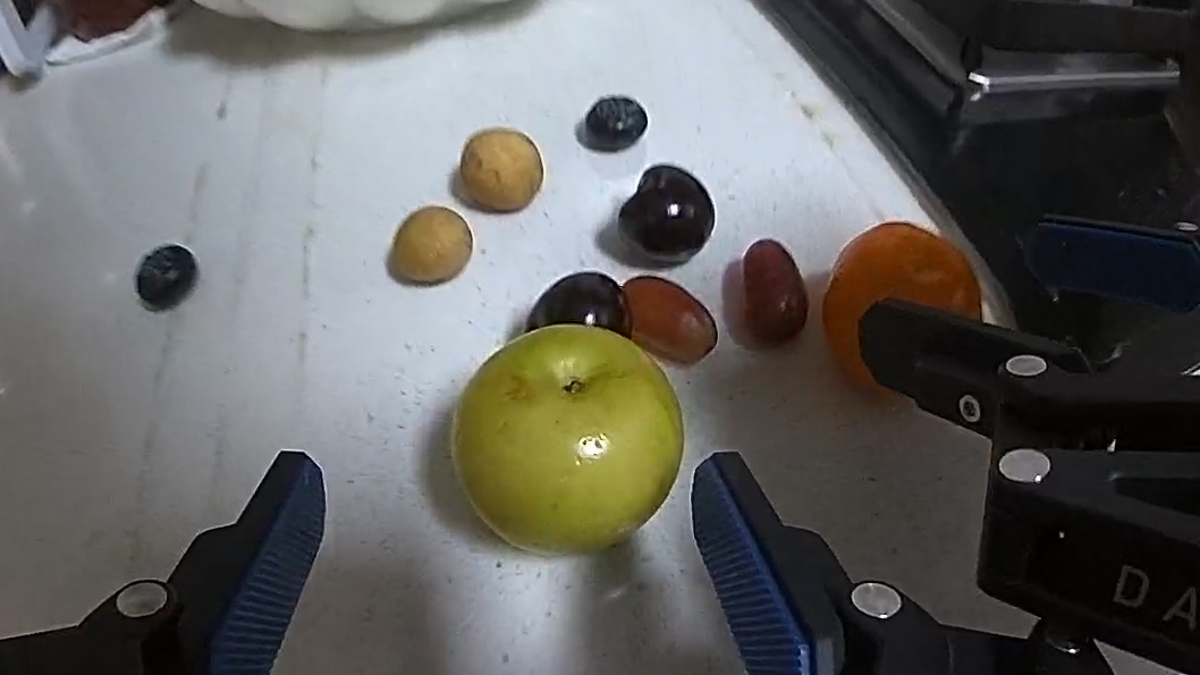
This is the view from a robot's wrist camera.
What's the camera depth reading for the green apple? 0.125 metres
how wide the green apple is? 0.045 metres
